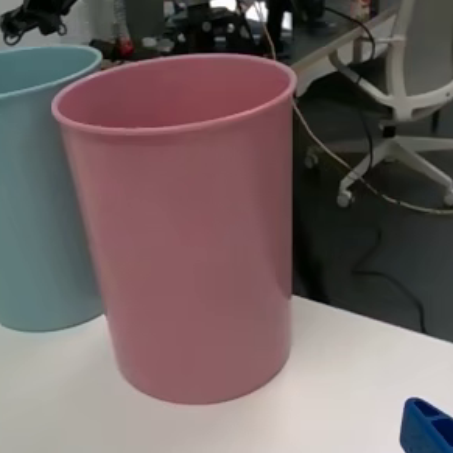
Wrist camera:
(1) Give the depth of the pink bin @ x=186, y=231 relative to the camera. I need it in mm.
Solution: 380
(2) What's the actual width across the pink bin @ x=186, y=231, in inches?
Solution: 5.7
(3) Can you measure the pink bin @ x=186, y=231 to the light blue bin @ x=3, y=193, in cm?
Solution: 18.0
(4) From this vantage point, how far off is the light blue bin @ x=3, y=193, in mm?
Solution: 487
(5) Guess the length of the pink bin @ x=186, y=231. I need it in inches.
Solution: 10.4
